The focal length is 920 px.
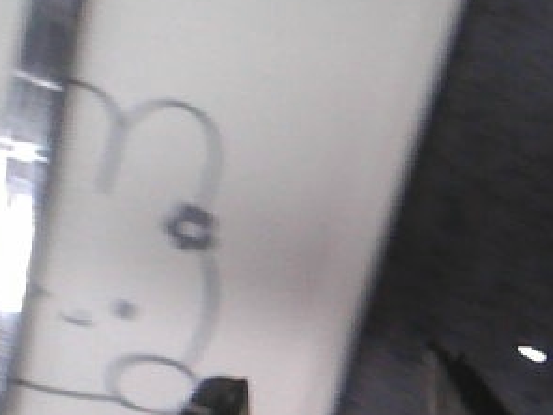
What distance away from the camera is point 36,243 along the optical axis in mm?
208

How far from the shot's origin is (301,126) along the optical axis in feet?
0.667

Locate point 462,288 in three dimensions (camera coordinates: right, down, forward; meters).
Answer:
(0.043, 0.019, 0.211)

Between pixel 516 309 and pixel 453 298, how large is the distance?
1.5cm

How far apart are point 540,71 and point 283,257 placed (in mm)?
71

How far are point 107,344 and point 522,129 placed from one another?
0.346 feet

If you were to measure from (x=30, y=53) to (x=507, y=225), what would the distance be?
0.112m

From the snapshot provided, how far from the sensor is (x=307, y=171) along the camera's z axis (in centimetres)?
20.5

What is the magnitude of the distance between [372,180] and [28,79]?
7.8cm

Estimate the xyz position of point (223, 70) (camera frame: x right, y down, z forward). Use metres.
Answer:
(-0.012, -0.030, 0.201)

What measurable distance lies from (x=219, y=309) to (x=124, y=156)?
4.0cm

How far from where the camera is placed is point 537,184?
207 millimetres

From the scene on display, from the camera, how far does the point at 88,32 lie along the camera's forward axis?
0.201 m

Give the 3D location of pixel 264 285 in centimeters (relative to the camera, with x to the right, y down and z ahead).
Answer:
(-0.3, 1.8, 20.9)

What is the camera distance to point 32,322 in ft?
0.691

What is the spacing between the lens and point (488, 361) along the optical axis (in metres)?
0.214

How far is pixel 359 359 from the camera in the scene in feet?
0.701

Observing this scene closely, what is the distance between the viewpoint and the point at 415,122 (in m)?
0.200
